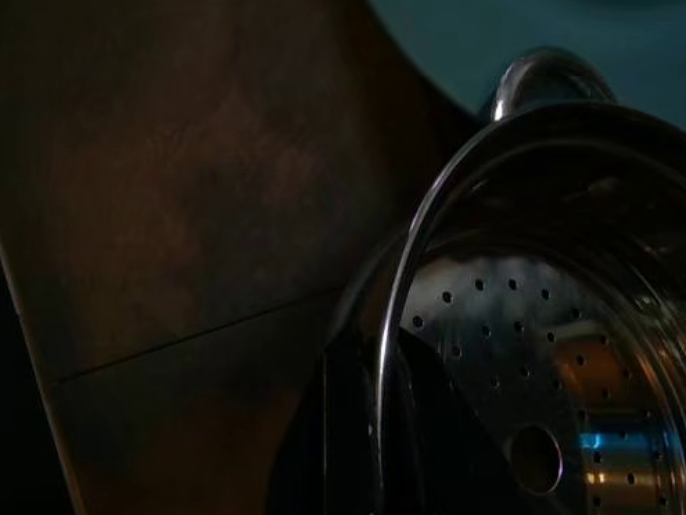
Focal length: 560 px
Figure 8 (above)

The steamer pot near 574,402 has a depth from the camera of 215 mm.
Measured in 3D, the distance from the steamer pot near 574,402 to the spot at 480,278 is 59 mm.
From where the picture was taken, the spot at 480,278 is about 236 mm away.
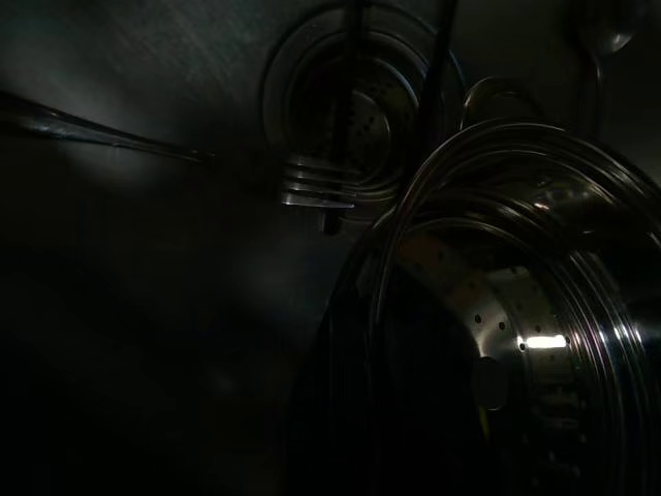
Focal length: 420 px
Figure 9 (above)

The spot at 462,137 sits 133 mm from the camera.
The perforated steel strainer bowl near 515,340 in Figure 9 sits 198 mm from the camera.
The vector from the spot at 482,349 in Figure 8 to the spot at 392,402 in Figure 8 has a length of 147 mm.
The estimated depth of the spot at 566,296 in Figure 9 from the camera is 198 mm.
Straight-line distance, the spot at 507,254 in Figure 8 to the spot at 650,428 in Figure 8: 85 mm.
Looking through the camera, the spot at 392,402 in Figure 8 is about 87 mm away.
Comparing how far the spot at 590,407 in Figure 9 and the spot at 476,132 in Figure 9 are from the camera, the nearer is the spot at 476,132 in Figure 9.
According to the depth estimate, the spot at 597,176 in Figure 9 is 171 mm from the camera.
